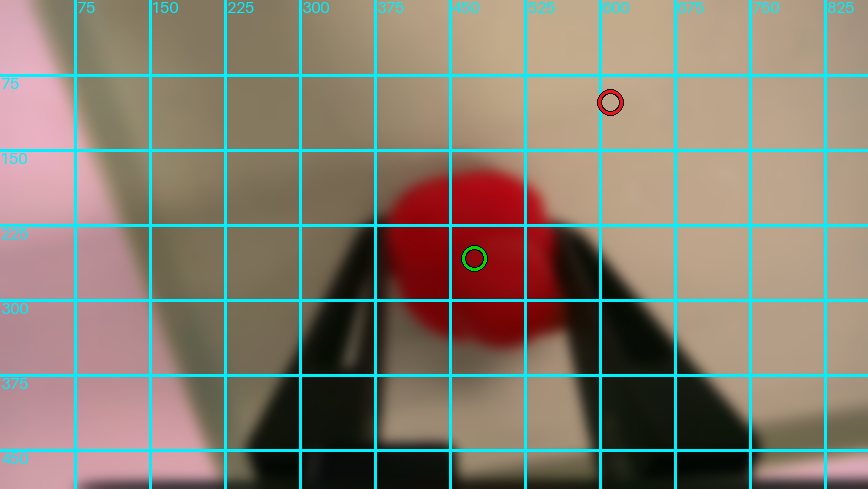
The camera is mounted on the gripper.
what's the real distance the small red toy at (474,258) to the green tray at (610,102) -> Approximately 6 cm.
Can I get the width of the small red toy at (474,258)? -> Approximately 5 cm.
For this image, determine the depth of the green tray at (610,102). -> Approximately 12 cm.
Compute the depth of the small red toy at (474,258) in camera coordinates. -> Approximately 11 cm.
